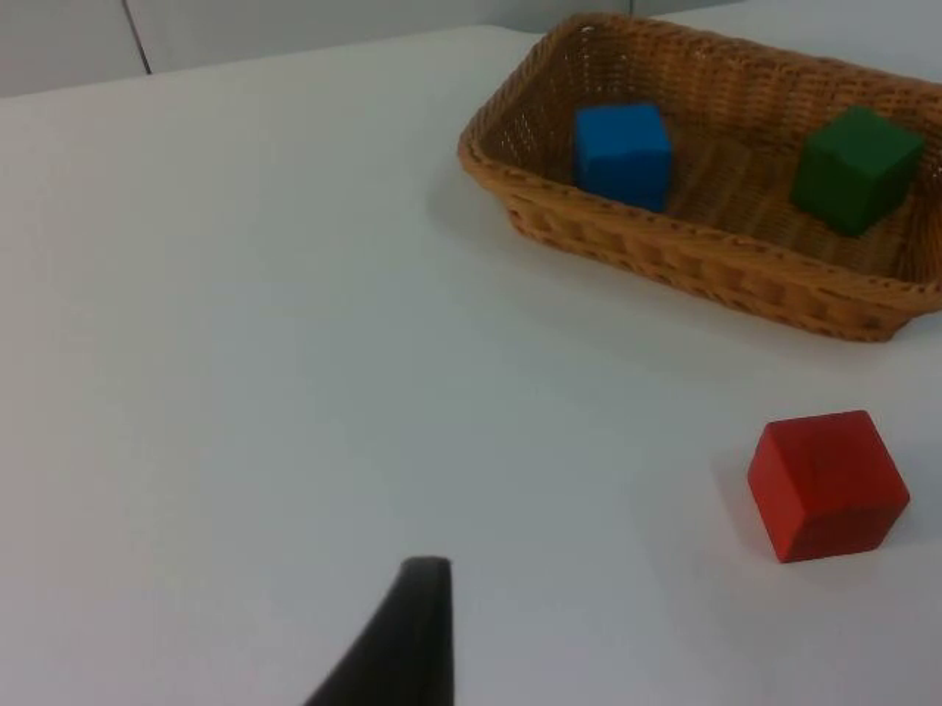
**Determine the physical width of the red cube. Report lengths in inches.**
2.6 inches

**Now find how far the red cube at (824, 486) is from the basket at (692, 265). Report lengths in inches.**
6.4 inches

**Which lies at the greater depth: the red cube or the basket?**
The basket

